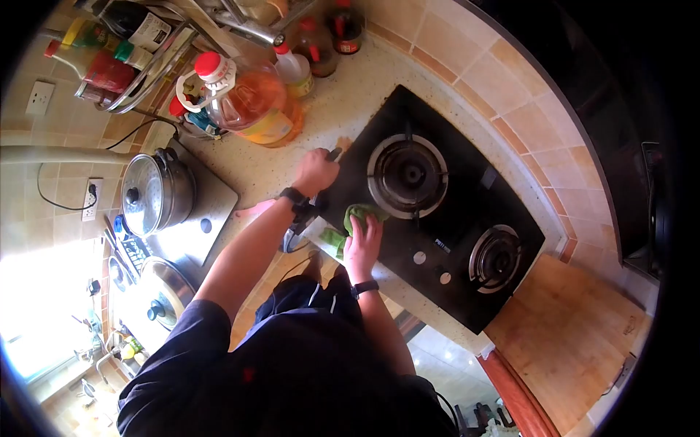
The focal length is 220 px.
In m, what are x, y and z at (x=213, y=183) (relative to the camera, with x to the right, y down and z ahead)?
(-0.310, -0.092, 0.558)

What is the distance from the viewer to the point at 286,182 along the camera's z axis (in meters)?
0.599

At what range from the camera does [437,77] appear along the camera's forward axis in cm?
50.4

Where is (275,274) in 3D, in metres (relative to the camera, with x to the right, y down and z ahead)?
(-0.329, 0.372, 1.382)

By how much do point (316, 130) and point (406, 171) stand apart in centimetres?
25.9

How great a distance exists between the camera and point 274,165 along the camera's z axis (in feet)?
1.950

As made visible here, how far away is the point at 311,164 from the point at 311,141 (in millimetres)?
159

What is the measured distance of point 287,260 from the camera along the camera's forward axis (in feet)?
4.512

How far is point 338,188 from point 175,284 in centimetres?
78.4

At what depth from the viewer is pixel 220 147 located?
1.969ft

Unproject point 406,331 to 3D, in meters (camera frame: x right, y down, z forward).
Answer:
(0.550, 0.786, 1.317)

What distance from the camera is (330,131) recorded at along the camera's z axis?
22.47 inches

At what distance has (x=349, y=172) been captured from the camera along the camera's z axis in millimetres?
1000

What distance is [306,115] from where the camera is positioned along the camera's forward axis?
1.864 feet

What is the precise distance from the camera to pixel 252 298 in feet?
4.664

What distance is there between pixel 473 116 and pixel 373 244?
1.566ft

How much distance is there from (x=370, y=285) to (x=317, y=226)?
0.683 ft

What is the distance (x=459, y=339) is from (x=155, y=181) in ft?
3.547
